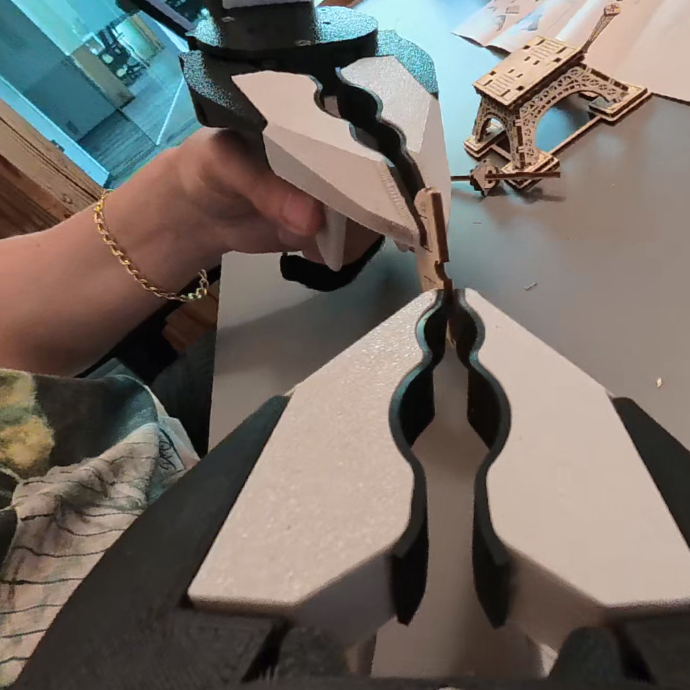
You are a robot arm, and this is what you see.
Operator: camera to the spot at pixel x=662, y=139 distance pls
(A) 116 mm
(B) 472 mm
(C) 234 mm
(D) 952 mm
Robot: (C) 234 mm
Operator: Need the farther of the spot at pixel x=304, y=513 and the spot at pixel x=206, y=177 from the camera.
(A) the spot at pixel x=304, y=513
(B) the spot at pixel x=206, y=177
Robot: (B) the spot at pixel x=206, y=177
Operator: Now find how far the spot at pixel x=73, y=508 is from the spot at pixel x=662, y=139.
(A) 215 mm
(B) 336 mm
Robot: (B) 336 mm
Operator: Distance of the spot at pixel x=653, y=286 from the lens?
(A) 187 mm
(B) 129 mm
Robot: (A) 187 mm
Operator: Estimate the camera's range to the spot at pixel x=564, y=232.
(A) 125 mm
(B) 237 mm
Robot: (B) 237 mm
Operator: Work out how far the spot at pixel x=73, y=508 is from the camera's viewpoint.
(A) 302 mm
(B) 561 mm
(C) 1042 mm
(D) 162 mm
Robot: (A) 302 mm
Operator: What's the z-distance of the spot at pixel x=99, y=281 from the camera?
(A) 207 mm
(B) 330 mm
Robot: (B) 330 mm
